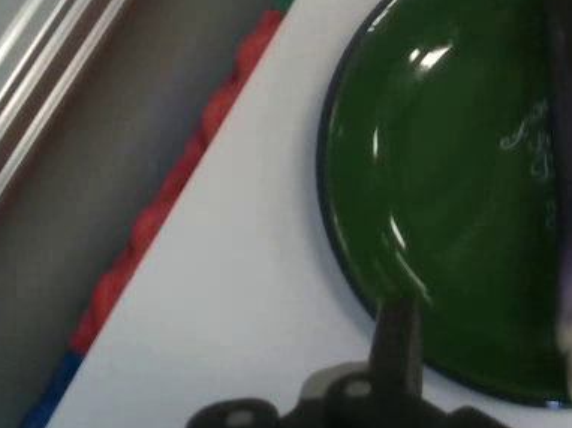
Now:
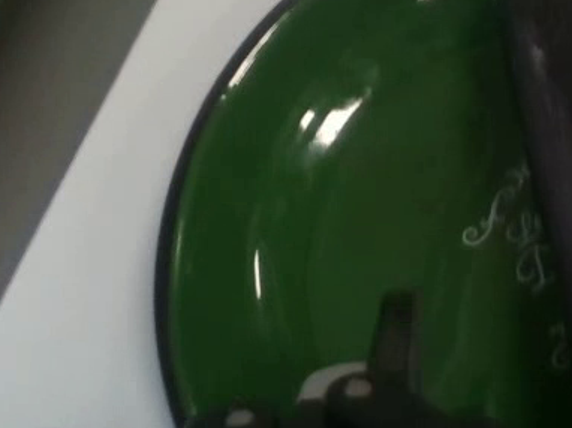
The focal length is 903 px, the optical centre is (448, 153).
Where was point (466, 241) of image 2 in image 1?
[502, 146]
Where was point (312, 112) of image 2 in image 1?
[417, 52]
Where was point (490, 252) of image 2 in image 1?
[516, 154]
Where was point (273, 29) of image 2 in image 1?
[398, 0]
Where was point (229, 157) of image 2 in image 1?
[364, 78]
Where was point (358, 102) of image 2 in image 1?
[445, 49]
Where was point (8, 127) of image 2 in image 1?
[180, 30]
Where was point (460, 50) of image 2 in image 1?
[512, 24]
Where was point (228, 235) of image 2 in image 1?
[359, 125]
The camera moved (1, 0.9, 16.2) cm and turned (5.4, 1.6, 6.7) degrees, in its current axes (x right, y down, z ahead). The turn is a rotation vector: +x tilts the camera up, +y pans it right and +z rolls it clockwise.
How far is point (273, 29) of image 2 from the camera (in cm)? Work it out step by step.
Same point in image 1: (398, 0)
Lens distortion: small
Corrected for the turn = (398, 0) rotated by (-5.4, -1.6, -6.7) degrees = (361, 94)
Disparity in x = 361 - 273 = 88 px
Pixels from centre = 361 - 448 = -87 px
Depth = (focal length * move right - pixels from centre * move ahead) / disparity = (903 * 1 - (-87) * 16.2) / 88 = (903 - (-1409.4)) / 88 = 2312.4 / 88 = 26.3 cm
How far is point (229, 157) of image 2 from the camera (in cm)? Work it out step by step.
Same point in image 1: (364, 78)
Lens distortion: small
Corrected for the turn = (364, 78) rotated by (-5.4, -1.6, -6.7) degrees = (336, 175)
Disparity in x = 336 - 229 = 107 px
Pixels from centre = 336 - 448 = -112 px
Depth = (focal length * move right - pixels from centre * move ahead) / disparity = (903 * 1 - (-112) * 16.2) / 107 = (903 - (-1814.4)) / 107 = 2717.4 / 107 = 25.4 cm
